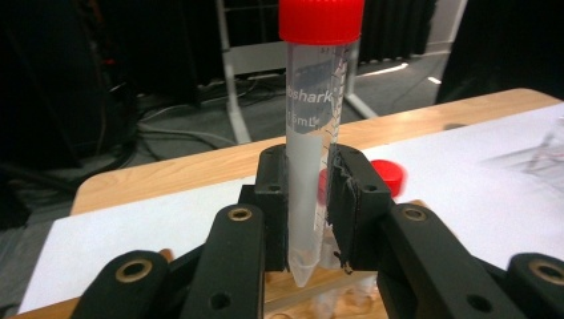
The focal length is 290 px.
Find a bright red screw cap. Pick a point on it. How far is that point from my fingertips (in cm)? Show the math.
Where the fingertips would meet: at (306, 179), depth ≈ 11.4 cm
Bright red screw cap: at (319, 23), depth ≈ 6.3 cm
Ahead = object depth - fingertip depth = 6.3 - 11.4 = -5.1 cm
Right of the fingertips ≈ -0.1 cm
Down from the fingertips ≈ -3.8 cm
Distance = √(ahead² + right² + down²) = √((-5.1)² + (-0.1)² + (-3.8)²) = 6.4 cm
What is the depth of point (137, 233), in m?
0.281
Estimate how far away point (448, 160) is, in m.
0.361
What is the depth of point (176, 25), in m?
1.331
